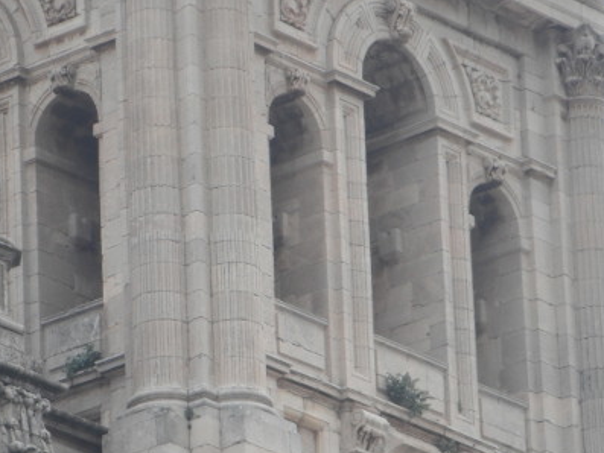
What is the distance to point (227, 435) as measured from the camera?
50.9 meters

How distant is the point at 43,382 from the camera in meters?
50.5

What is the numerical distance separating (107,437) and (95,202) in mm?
4513

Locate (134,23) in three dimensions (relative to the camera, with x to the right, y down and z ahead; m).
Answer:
(-1.84, -2.23, 53.16)

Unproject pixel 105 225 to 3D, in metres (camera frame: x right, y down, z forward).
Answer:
(-2.15, -0.01, 52.91)

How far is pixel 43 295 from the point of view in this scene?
54.0m

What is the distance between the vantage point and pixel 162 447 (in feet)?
167

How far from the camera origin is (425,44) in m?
56.6

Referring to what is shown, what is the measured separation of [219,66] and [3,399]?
511cm

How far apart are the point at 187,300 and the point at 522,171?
275 inches

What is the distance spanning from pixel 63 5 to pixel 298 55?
2721mm

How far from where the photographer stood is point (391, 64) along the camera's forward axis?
56573mm

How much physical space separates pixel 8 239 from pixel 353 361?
4.28 meters

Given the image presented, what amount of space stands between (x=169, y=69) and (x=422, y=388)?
4.92 meters

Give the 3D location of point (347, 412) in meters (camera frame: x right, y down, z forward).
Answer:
(0.50, 2.05, 53.34)

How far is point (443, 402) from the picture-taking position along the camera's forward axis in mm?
54920

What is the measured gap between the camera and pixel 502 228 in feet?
189

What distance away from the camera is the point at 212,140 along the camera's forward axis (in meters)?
52.6
